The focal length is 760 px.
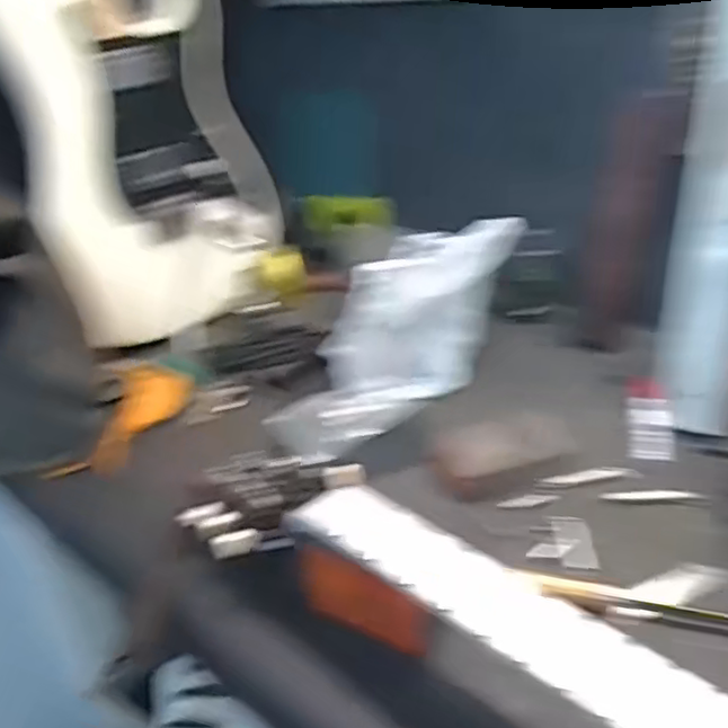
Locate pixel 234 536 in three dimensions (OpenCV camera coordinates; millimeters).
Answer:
(-95, 128, 543)

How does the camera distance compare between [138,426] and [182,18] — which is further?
[182,18]

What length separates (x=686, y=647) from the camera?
48.4 centimetres

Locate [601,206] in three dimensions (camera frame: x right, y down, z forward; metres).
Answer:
(0.251, -0.163, 0.841)

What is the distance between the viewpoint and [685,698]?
370 mm

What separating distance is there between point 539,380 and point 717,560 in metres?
0.329

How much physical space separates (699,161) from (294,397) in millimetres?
422

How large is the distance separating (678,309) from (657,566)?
0.773 ft

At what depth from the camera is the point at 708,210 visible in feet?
2.135

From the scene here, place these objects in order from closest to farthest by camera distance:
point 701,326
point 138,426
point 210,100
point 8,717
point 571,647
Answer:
1. point 571,647
2. point 701,326
3. point 138,426
4. point 210,100
5. point 8,717

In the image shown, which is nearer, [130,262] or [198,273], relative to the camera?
[130,262]

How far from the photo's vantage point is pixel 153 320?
890 millimetres

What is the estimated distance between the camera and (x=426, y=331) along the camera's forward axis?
742 millimetres

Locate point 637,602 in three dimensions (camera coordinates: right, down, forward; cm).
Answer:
(18.7, 16.4, 51.1)

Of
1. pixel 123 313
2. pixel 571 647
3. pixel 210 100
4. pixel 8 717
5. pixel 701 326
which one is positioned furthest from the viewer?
pixel 8 717

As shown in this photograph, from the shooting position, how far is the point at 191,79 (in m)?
0.928

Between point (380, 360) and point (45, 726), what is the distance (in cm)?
84.5

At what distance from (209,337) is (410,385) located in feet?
1.004

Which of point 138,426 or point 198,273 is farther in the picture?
point 198,273

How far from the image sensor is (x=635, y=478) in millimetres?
628

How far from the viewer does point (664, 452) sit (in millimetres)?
641

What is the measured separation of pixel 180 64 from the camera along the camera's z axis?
0.924m

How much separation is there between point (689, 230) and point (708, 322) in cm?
7.9
